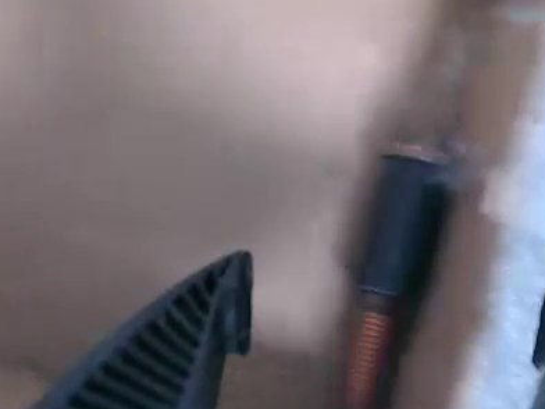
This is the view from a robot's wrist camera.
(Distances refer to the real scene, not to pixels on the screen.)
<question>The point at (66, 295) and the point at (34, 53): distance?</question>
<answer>70 millimetres</answer>
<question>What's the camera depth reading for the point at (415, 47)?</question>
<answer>187 millimetres</answer>
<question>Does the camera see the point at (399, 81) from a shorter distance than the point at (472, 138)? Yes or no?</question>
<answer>No</answer>
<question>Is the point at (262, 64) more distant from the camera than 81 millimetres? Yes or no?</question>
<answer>Yes</answer>
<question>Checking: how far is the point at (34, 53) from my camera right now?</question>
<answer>183 millimetres</answer>
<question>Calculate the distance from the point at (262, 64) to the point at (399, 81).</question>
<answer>42 millimetres</answer>
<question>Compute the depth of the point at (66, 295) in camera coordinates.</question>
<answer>172 millimetres</answer>
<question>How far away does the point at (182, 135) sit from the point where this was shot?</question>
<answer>180 millimetres</answer>
